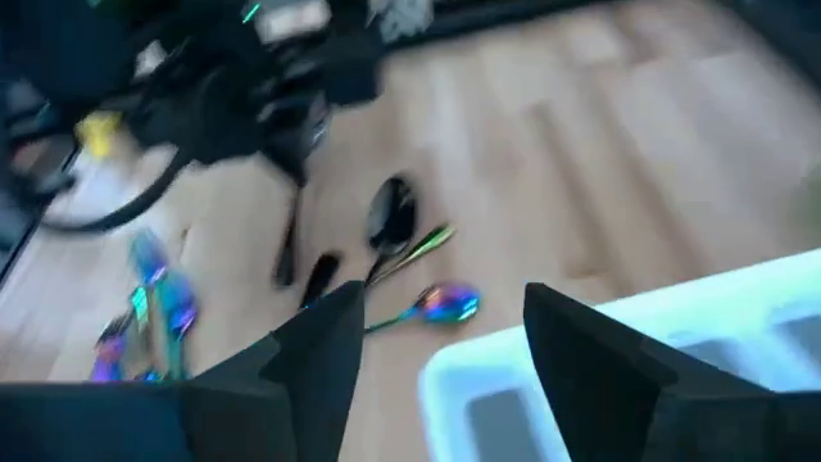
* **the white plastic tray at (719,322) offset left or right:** right: 6.5 in
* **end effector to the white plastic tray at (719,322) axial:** 4.2 in
